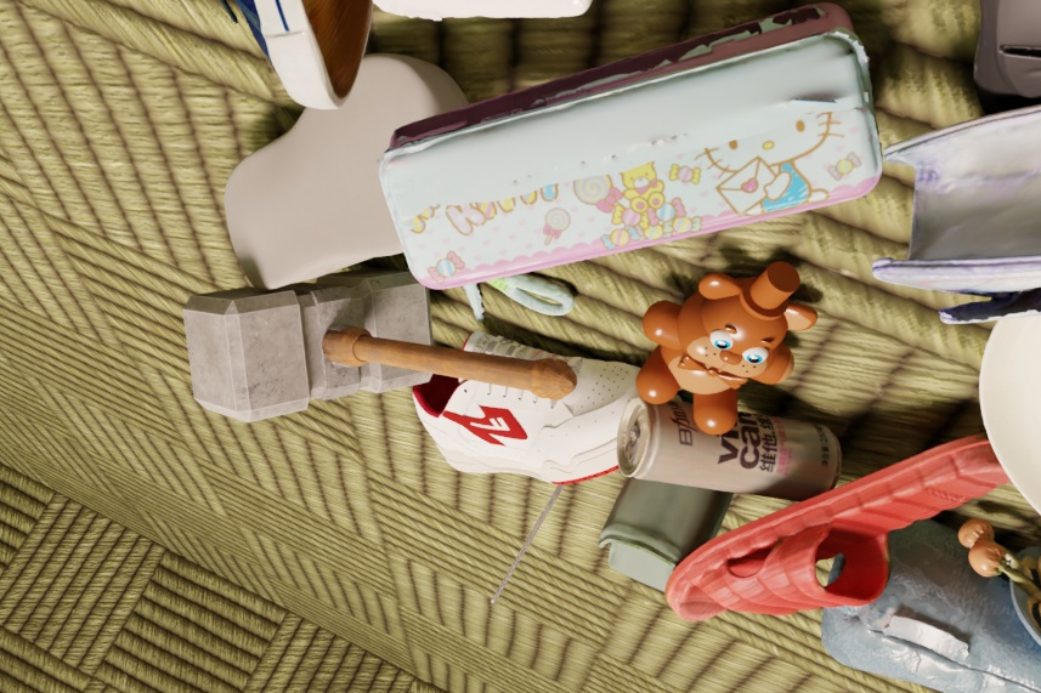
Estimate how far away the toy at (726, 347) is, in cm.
64.9
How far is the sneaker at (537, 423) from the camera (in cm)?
83.3
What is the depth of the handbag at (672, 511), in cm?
80.3
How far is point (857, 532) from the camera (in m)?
0.67
